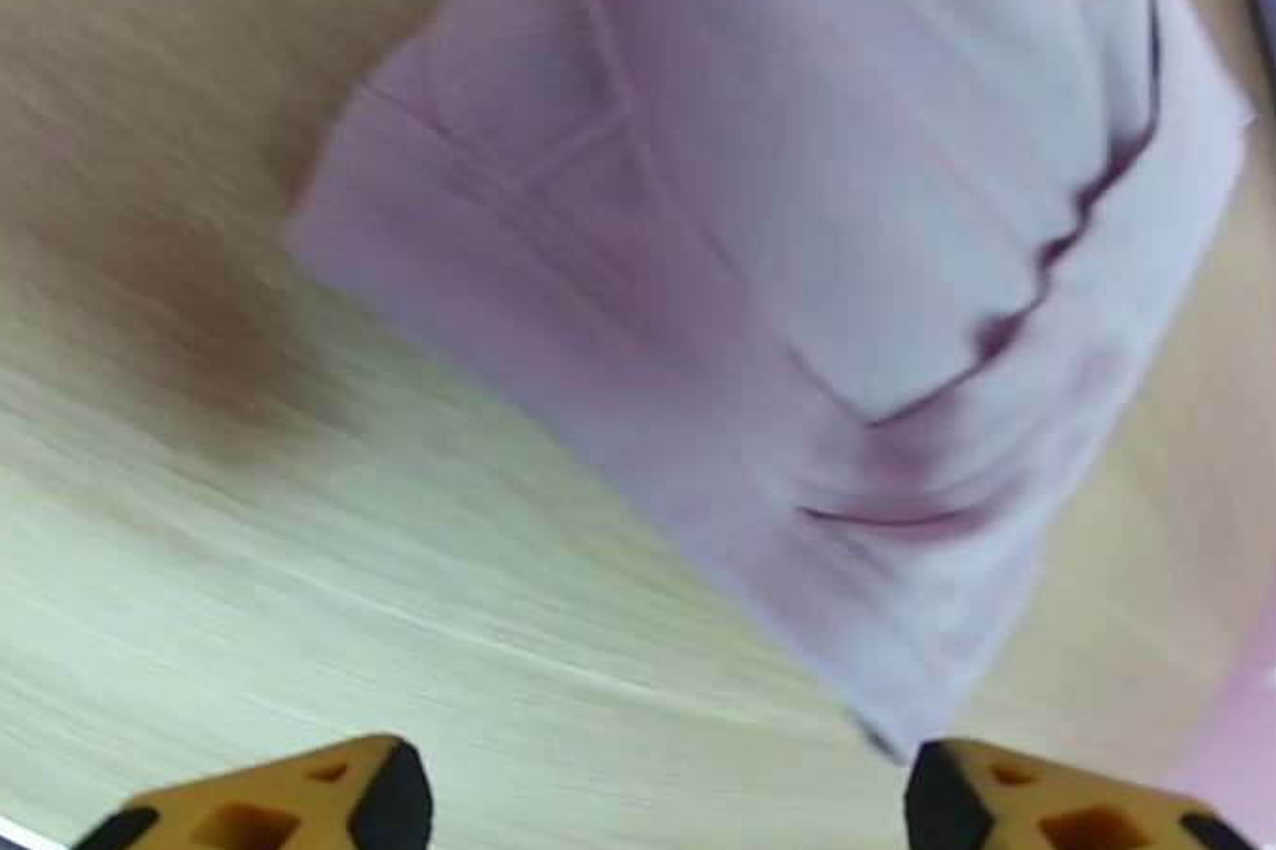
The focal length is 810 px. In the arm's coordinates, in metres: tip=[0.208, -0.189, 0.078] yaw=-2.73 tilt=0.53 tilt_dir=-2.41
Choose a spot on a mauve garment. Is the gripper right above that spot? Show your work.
Mauve garment: pixel (816, 198)
Where the gripper would land: (486, 540)
Error right in the picture ≈ 0.060 m
Error up in the picture ≈ 0.063 m
Picture right, in the arm's axes = (cos(yaw), sin(yaw)) = (cos(-2.73), sin(-2.73)) = (-0.916, -0.400)
Picture up, in the arm's axes = (-sin(yaw), cos(yaw)) = (0.400, -0.916)
Move = error right · picture right + error up · picture up = 0.060 · (-0.916, -0.400) + 0.063 · (0.400, -0.916) = (-0.030, -0.082) m
Goal = tip + move = (0.208, -0.189) + (-0.030, -0.082) = (0.178, -0.271) m
Distance to move = √((-0.030)² + (-0.082)²) = 0.087 m
Lined up (within 0.02 m)? 0.087 ≥ 0.02, so no
